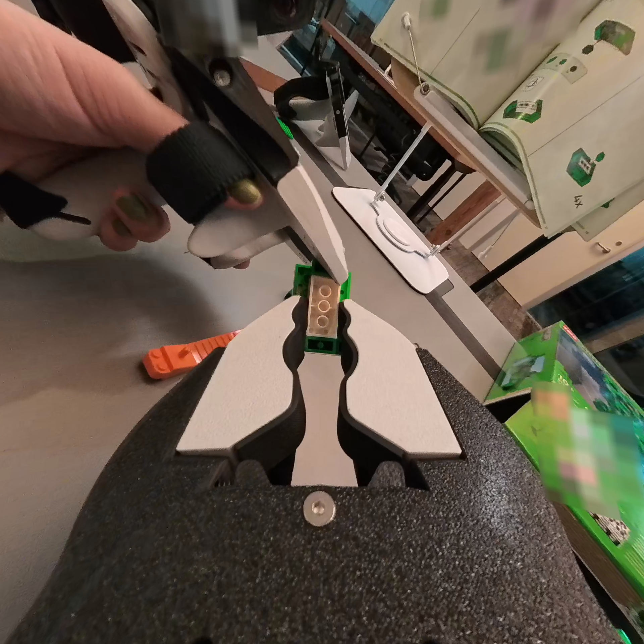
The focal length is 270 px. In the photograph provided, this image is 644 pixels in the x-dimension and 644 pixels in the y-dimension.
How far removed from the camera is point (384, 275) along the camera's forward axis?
0.371 m

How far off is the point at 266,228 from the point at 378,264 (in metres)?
0.277

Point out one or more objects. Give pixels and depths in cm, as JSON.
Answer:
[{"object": "orange brick separator", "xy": [184, 352], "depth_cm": 15.5}, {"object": "open instruction booklet", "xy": [557, 104], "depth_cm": 27.9}]

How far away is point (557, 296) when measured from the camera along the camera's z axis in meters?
3.037

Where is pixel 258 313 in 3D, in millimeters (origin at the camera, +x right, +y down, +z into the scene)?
(-51, -7, 218)

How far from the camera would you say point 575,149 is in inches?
11.54

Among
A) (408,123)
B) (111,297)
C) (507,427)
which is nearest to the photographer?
(111,297)

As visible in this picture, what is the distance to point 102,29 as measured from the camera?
0.383 feet

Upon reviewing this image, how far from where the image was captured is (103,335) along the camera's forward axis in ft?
0.496

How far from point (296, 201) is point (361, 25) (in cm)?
516.1

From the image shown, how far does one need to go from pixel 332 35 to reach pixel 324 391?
7.230 feet

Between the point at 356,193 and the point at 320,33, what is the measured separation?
3707mm

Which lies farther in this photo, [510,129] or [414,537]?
[510,129]

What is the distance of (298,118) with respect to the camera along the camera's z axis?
1.658 feet

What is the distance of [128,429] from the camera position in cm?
13.4

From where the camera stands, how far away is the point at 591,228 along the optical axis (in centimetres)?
33.0

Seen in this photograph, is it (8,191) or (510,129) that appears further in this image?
(510,129)

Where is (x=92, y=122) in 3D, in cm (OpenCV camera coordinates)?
(-8.2, -7.1, 9.6)
